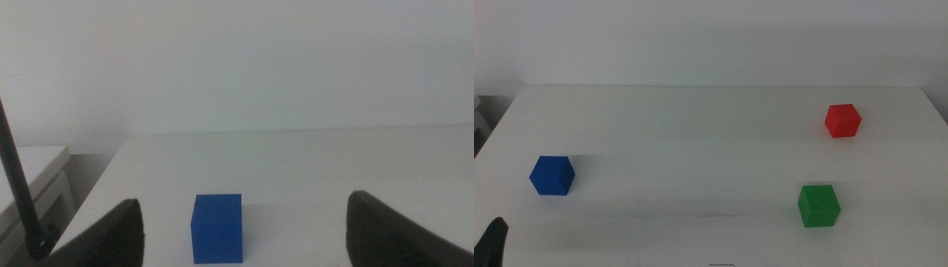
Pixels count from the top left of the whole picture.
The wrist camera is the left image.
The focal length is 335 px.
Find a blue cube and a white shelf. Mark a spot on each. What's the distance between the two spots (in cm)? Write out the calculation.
Blue cube: pixel (218, 228), depth ≈ 32.0 cm
White shelf: pixel (33, 178), depth ≈ 53.1 cm
Difference in the image plane ≈ 30.3 cm
Depth difference = 53.1 − 32.0 = 21.1 cm
Distance = √(difference in the image plane² + depth difference²) = √(30.3² + 21.1²) = 36.9 cm
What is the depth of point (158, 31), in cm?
56.9
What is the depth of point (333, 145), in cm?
58.9
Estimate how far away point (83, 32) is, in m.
0.57
